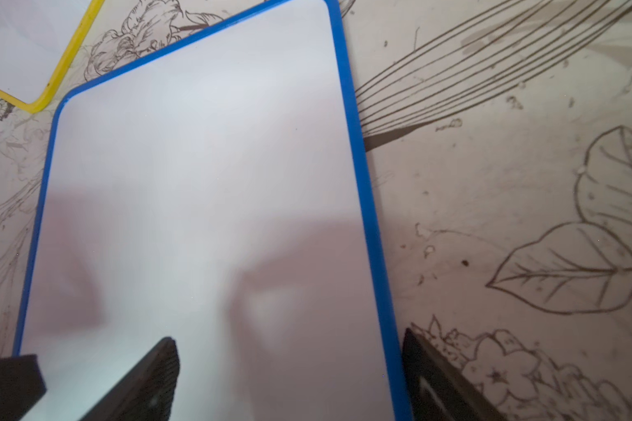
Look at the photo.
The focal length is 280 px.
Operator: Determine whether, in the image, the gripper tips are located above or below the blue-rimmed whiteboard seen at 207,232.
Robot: Below.
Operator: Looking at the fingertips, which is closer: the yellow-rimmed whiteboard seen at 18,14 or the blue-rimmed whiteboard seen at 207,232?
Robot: The blue-rimmed whiteboard.
